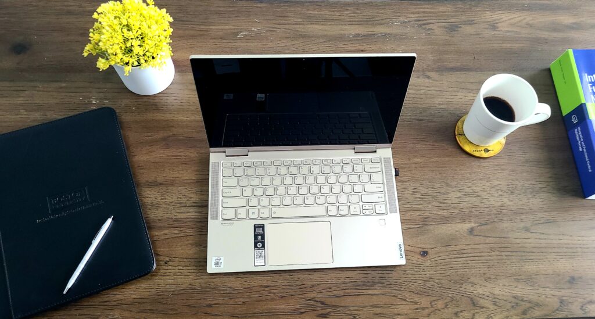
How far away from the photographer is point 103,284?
65 cm

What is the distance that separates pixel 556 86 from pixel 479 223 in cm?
39

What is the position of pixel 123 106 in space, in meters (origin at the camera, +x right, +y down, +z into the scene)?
(-0.37, -0.11, 0.82)

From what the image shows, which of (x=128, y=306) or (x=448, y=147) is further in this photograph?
(x=448, y=147)

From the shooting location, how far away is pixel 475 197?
763mm

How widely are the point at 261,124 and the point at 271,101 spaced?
0.05m

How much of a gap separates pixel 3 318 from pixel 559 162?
3.54ft

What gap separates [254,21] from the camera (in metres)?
0.93

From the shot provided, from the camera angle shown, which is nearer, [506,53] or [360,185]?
[360,185]

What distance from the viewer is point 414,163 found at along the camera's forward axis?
786mm

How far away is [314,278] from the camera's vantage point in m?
0.69

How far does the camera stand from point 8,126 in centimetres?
79

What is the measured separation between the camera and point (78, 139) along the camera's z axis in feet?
2.47

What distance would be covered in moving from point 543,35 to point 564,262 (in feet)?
1.80

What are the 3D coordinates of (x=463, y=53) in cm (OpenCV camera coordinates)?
(39, -25, 90)

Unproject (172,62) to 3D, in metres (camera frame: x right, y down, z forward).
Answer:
(-0.29, -0.22, 0.87)

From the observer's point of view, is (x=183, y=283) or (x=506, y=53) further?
(x=506, y=53)

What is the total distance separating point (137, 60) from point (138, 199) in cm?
26

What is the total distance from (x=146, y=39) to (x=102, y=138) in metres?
0.22

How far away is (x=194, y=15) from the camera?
3.06 ft

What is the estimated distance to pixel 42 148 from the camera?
0.74m
